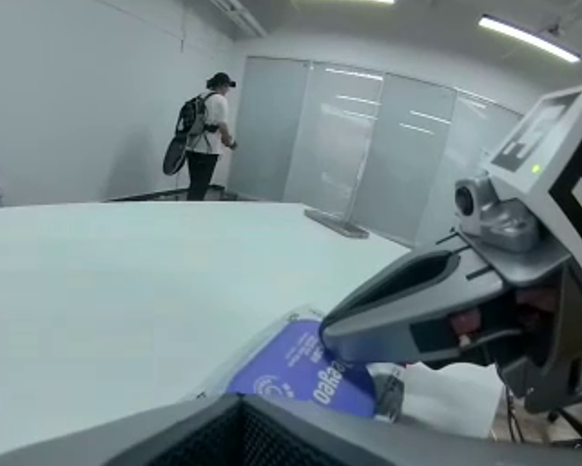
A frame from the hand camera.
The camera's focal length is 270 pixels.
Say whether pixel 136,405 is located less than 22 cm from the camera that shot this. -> yes
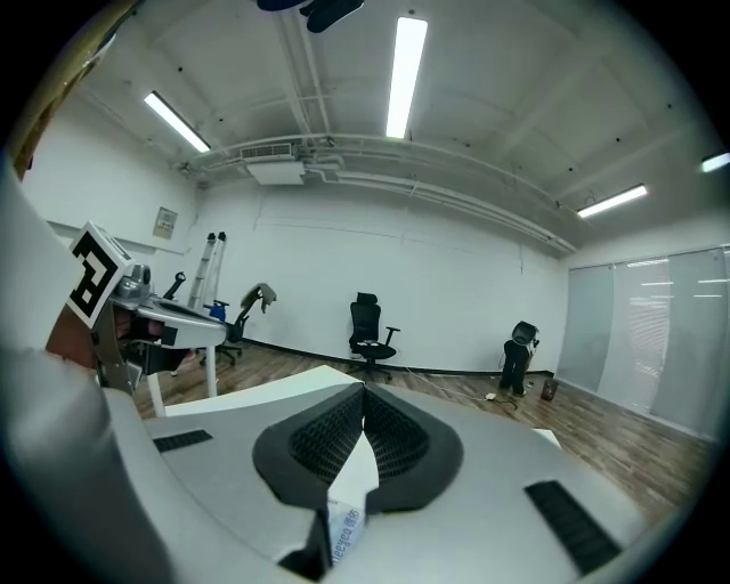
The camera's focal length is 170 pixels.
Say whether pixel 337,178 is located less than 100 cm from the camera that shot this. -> no
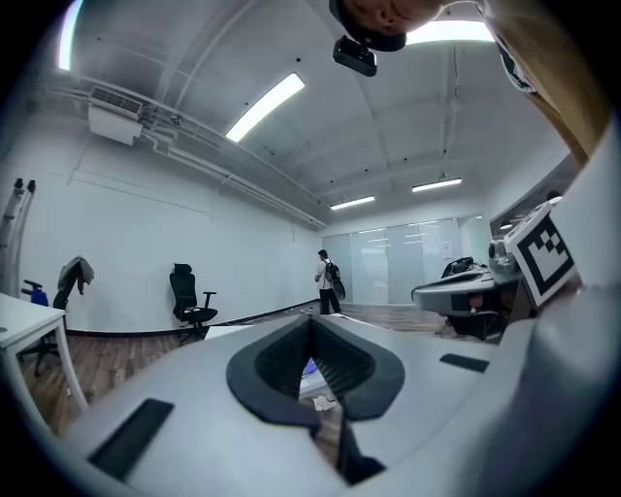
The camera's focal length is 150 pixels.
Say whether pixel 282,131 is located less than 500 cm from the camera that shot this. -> yes
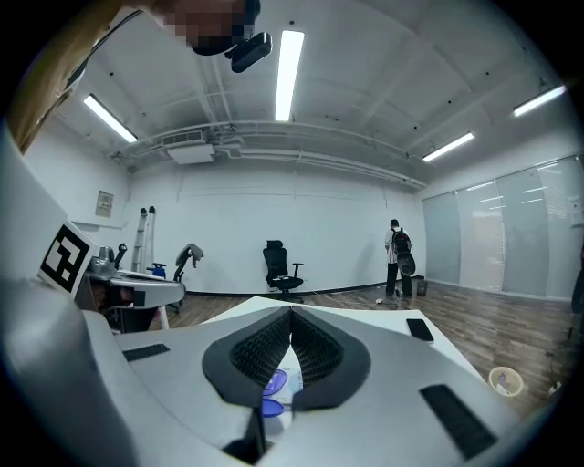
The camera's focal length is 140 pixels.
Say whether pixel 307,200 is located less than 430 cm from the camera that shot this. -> yes
